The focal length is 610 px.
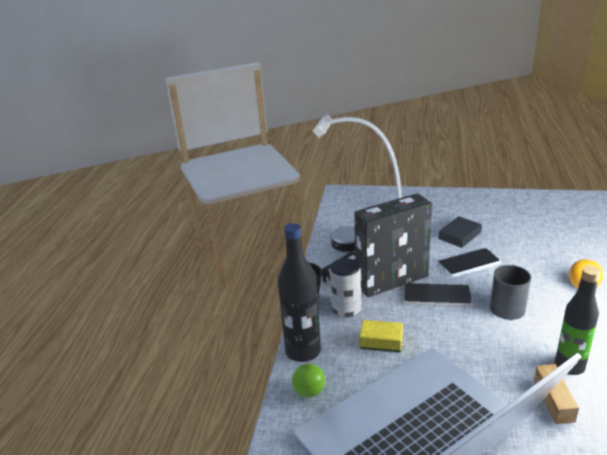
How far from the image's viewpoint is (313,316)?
1.195 m

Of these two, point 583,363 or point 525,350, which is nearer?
point 583,363

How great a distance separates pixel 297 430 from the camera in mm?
1079

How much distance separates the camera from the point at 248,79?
271.6 centimetres

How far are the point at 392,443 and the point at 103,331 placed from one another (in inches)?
69.56

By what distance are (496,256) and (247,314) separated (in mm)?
1301

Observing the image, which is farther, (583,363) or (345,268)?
(345,268)

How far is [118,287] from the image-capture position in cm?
277.0

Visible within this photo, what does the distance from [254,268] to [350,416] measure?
1.763 m

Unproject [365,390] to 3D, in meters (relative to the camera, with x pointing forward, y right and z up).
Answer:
(1.149, 0.118, -0.310)

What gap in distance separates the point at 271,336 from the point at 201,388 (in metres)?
0.351

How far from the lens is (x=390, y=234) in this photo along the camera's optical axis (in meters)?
1.344

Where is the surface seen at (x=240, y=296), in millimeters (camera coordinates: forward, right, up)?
(2654, -274, -300)

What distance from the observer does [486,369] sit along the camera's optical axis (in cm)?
118.8

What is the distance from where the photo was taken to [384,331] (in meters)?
1.252

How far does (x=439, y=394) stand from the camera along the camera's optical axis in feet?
3.687

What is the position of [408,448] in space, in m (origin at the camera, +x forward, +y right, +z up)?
(1.028, 0.179, -0.379)

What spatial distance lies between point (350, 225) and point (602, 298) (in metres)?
0.667

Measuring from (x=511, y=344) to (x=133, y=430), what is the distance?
136.8 centimetres

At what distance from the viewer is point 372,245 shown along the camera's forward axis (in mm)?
1336

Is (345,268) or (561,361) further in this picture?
(345,268)
